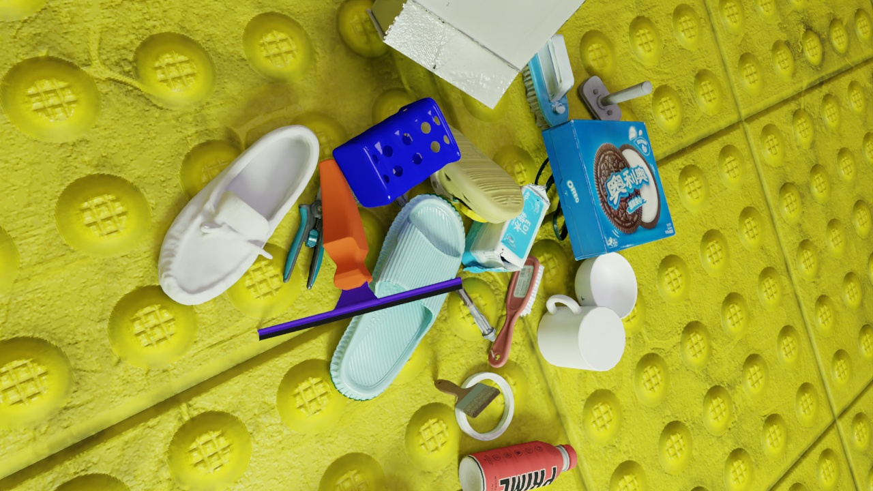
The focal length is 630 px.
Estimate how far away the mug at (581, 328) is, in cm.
91.8
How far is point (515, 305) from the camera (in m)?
0.89
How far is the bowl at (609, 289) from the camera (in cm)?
97.5
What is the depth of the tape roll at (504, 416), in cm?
87.3
